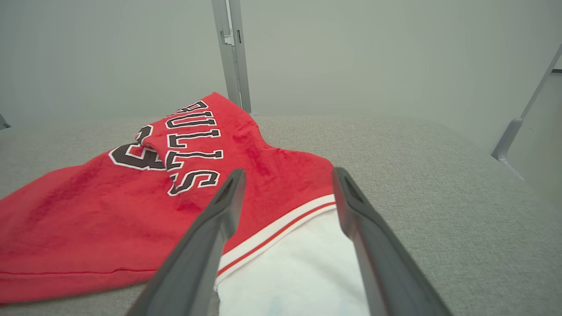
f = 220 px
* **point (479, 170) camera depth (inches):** 11.5
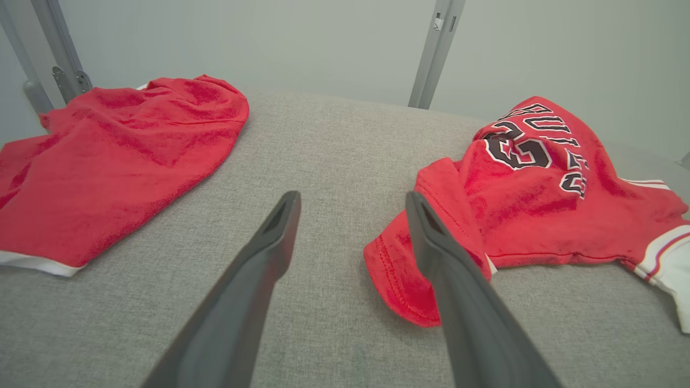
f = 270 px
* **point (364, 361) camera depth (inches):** 6.1
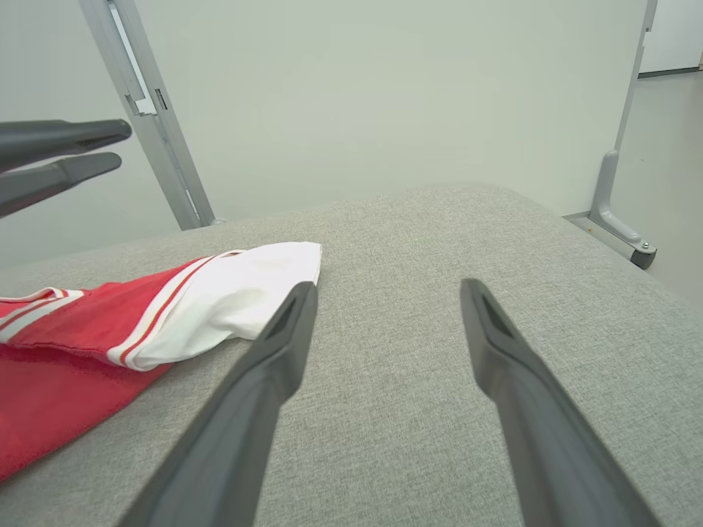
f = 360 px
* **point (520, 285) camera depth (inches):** 11.2
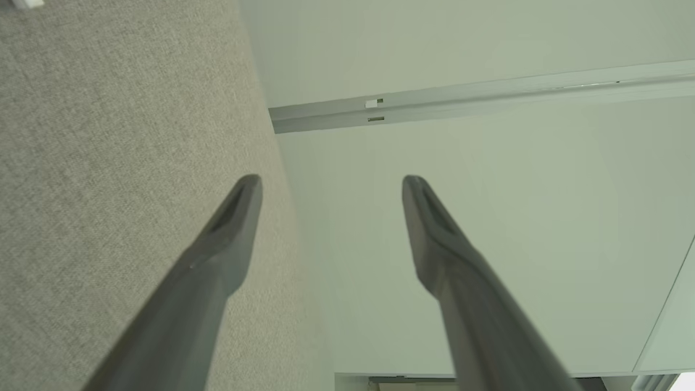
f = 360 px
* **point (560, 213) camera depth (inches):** 34.5
